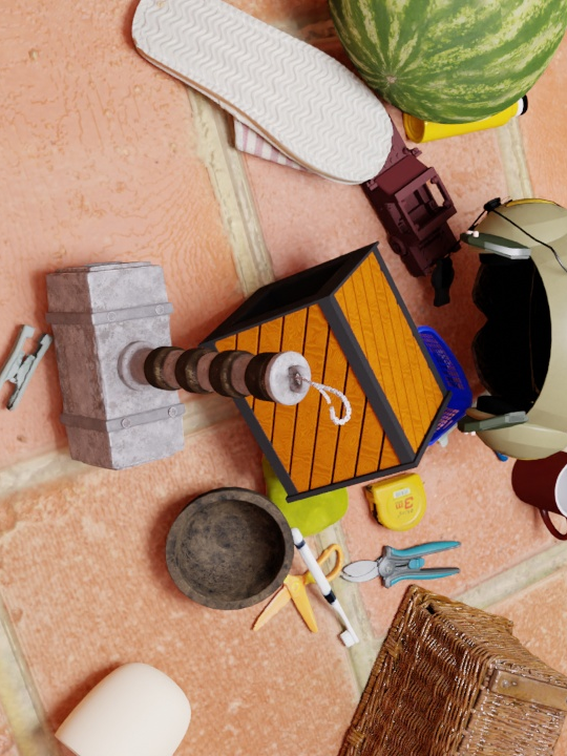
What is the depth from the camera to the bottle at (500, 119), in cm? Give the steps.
Edge pixels: (403, 128), (526, 111)
Real size parallel to the image plane ~ 13.4 cm
Apparent size = sqrt((526 - 403)**2 + (128 - 111)**2) = 124 px
Focal length ~ 960 px
Distance from the camera = focal length * real size / apparent size = 960 * 13.4 / 124 = 103.7 cm
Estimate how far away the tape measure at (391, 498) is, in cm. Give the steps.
Edge pixels: (371, 512), (426, 494)
Real size parallel to the image plane ~ 6.3 cm
Apparent size = sqrt((426 - 371)**2 + (512 - 494)**2) = 58 px
Distance from the camera = focal length * real size / apparent size = 960 * 6.3 / 58 = 104.3 cm
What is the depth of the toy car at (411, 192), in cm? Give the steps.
Edge pixels: (394, 124), (456, 251)
Real size parallel to the image plane ~ 14.8 cm
Apparent size = sqrt((456 - 394)**2 + (251 - 124)**2) = 141 px
Distance from the camera = focal length * real size / apparent size = 960 * 14.8 / 141 = 100.8 cm
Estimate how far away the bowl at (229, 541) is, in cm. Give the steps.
Edge pixels: (165, 550), (294, 550)
Real size parallel to the image plane ~ 12.7 cm
Apparent size = 294 - 165 = 129 px
Distance from the camera = focal length * real size / apparent size = 960 * 12.7 / 129 = 94.5 cm
